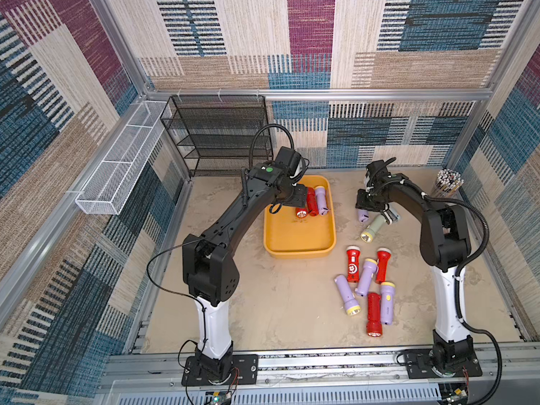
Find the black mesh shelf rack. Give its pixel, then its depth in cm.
(217, 134), 111.4 cm
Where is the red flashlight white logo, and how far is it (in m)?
(353, 253), 0.934 m
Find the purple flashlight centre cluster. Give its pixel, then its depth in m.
(369, 268), 0.898 m
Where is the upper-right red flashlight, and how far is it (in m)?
(383, 255), 0.926 m
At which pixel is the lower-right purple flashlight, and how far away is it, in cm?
(388, 289), 84.4 cm
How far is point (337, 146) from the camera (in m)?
1.178
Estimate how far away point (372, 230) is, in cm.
98.5
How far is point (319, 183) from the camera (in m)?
1.112
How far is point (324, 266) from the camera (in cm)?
93.8
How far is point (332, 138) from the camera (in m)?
1.142
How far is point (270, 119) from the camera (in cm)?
106.5
